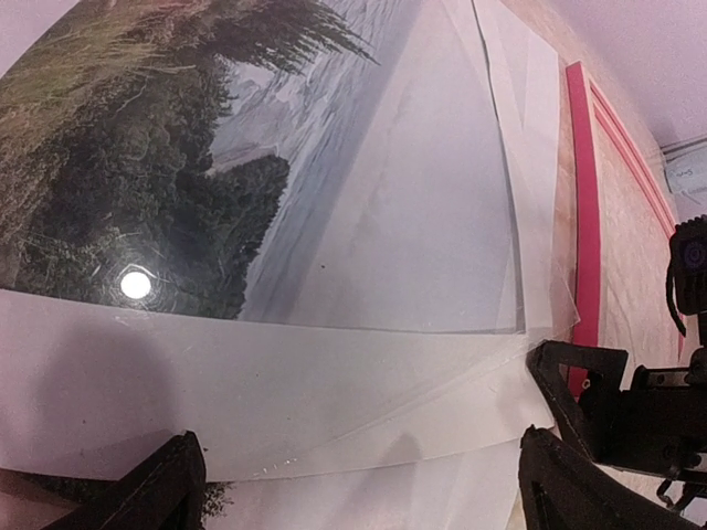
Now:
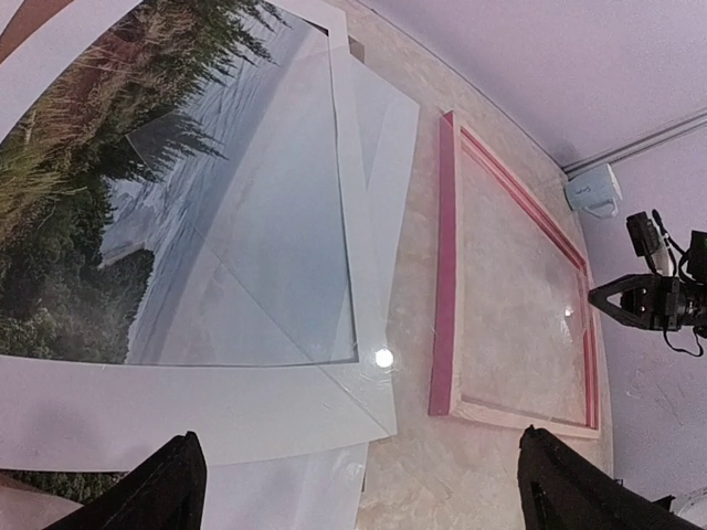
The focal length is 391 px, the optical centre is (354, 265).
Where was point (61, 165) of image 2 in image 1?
[158, 36]
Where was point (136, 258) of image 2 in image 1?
[263, 167]
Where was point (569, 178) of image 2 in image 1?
[667, 159]
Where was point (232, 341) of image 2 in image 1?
[389, 295]
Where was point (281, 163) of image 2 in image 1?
[437, 81]
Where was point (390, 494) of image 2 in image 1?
hidden
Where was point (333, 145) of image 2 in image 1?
[485, 73]
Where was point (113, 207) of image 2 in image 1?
[232, 95]
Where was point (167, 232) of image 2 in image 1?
[307, 138]
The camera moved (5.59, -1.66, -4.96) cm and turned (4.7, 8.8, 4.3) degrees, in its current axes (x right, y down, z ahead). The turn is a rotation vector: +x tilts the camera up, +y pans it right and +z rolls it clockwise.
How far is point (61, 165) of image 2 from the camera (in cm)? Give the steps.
In image 1: (158, 36)
Lens distortion: too large to triangulate
Depth ≈ 15.5 cm
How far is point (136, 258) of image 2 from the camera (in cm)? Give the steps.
In image 1: (263, 167)
Lens distortion: too large to triangulate
Depth ≈ 17.3 cm
